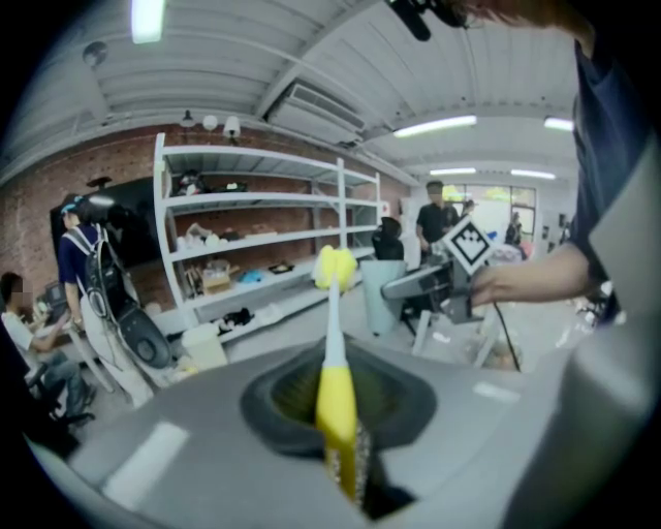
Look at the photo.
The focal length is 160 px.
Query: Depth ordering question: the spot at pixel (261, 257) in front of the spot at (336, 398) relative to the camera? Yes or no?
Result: No
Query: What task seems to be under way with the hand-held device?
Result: A person seems to be using a hand-held gripper to handle a long, thin object over a grey surface.
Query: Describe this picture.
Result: A fisheye view of a workshop-like room shows a long yellow and pale object in front of a dark dish-like shape, with white shelves, a brick wall and several people in the background.
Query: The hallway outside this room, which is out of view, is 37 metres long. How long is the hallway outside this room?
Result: The hallway is 37 metres long.
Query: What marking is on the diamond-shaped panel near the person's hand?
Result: It has a black and white square-patterned marker on it.
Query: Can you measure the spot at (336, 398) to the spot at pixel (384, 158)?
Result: 4.54 meters
